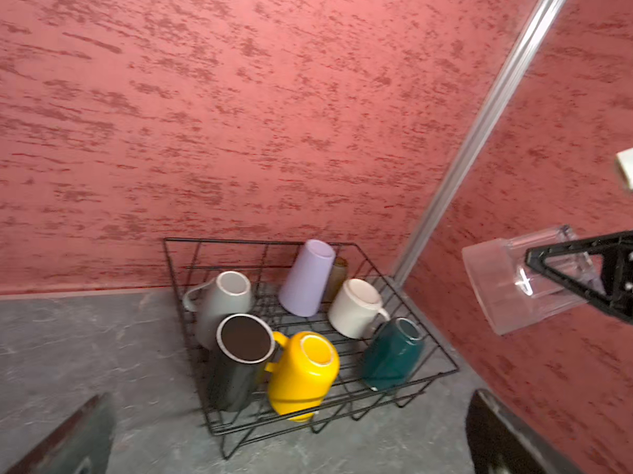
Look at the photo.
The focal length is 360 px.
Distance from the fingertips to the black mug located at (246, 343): 410 mm.
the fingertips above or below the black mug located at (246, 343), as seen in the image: Below.
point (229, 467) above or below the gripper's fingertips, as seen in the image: Below.
